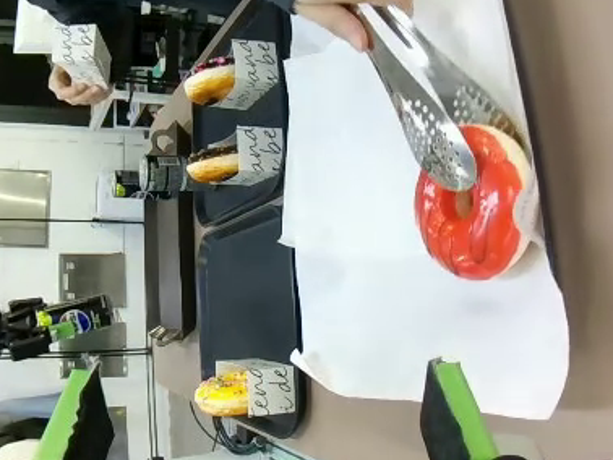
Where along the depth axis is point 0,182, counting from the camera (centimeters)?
Approximately 382cm.
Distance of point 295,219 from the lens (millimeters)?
537mm.
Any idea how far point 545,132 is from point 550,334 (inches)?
Straight line: 5in.
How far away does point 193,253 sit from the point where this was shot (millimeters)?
About 960mm.
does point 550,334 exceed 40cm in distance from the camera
No
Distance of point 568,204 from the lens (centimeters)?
It's about 33cm away.
